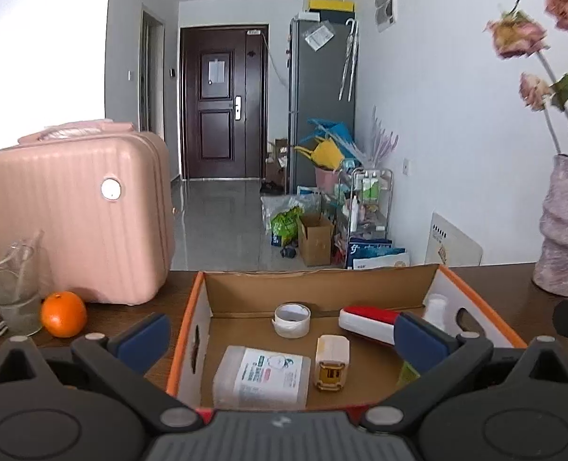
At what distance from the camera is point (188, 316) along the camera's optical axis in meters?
0.34

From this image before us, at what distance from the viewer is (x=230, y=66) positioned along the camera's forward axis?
170.59 inches

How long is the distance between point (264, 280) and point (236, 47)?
4.60 metres

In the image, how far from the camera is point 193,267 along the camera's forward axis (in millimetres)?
2379

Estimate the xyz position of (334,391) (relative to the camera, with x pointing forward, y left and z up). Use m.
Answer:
(0.338, -0.053, -0.168)

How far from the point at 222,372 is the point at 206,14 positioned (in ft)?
16.09

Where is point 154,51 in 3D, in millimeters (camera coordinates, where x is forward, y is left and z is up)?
(3535, 1514, 2088)

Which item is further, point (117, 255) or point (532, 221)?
point (532, 221)

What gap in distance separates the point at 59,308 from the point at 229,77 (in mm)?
4582

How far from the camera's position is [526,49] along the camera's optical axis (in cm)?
28.9

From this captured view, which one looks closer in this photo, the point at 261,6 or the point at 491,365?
the point at 491,365

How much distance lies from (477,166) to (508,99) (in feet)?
0.98

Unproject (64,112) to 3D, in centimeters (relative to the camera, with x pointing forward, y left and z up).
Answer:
(230.3, 175.6, 94.3)

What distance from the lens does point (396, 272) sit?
464 mm

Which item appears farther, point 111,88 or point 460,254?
point 111,88

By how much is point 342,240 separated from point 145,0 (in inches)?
119.17

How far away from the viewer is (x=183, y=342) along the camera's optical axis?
0.30 meters

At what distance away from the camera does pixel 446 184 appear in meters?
1.41

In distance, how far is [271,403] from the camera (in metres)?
0.28

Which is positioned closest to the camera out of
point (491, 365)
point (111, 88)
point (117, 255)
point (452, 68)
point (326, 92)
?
point (491, 365)

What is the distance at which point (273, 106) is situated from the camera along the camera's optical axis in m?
4.54

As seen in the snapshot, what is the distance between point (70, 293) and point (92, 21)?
8.792 feet

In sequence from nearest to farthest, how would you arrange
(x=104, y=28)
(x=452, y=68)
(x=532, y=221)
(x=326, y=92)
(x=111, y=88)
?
(x=532, y=221) < (x=452, y=68) < (x=104, y=28) < (x=111, y=88) < (x=326, y=92)
